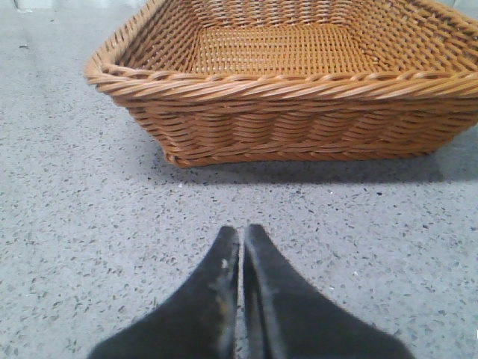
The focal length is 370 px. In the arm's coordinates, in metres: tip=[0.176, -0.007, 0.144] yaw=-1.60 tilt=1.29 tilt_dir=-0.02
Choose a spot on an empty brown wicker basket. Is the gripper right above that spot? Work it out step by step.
Empty brown wicker basket: pixel (299, 112)
Where the gripper would land: (235, 337)
Gap right in the picture ≈ 0.030 m
Gap up in the picture ≈ 0.092 m
Picture right, in the arm's axes = (cos(yaw), sin(yaw)) = (cos(-1.60), sin(-1.60)) = (-0.029, -1.000)
Picture up, in the arm's axes = (-sin(yaw), cos(yaw)) = (1.000, -0.029)
Move = gap right × picture right + gap up × picture up = 0.030 × (-0.029, -1.000) + 0.092 × (1.000, -0.029) = (0.091, -0.033) m
New position = tip + move = (0.176, -0.007) + (0.091, -0.033) = (0.267, -0.040) m
Distance to move = √(0.091² + (-0.033)²) = 0.097 m
Lined up (within 0.02 m)? 0.097 ≥ 0.02, so no
